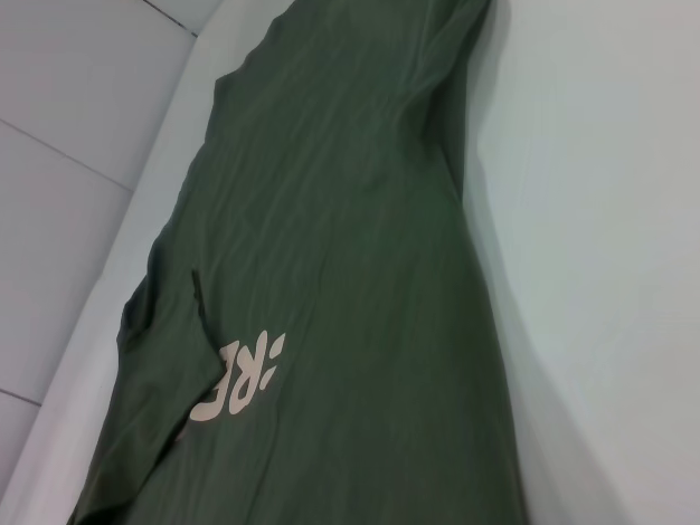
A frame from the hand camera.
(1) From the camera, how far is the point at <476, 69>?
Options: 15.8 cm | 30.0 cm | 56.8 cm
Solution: 30.0 cm
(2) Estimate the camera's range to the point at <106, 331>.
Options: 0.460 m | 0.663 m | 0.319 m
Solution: 0.663 m
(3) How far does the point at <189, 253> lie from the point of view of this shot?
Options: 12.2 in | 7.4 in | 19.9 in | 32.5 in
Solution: 19.9 in
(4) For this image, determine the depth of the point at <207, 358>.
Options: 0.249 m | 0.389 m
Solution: 0.389 m
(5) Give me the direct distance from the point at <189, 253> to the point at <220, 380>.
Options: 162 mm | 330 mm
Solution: 162 mm
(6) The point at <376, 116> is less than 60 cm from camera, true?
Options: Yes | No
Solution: Yes
